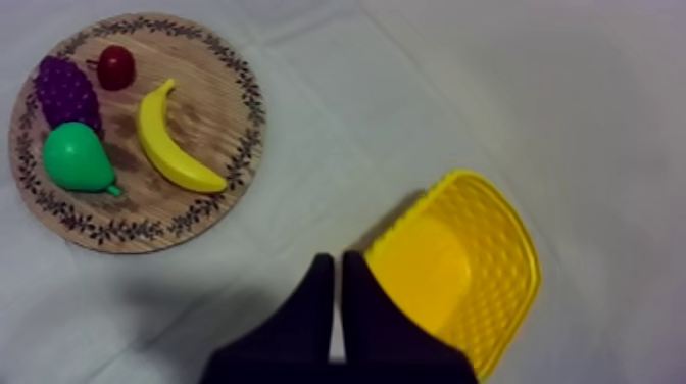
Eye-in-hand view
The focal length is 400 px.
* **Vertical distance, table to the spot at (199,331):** 0.0 cm
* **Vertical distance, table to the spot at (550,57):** 17.6 cm
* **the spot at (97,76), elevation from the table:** 1.8 cm
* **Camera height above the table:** 40.3 cm
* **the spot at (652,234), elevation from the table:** 16.8 cm
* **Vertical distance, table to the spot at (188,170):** 3.6 cm
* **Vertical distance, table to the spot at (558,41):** 20.1 cm
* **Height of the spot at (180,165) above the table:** 3.6 cm
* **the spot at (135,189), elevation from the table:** 0.0 cm
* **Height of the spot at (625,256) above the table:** 10.8 cm
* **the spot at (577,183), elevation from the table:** 9.8 cm
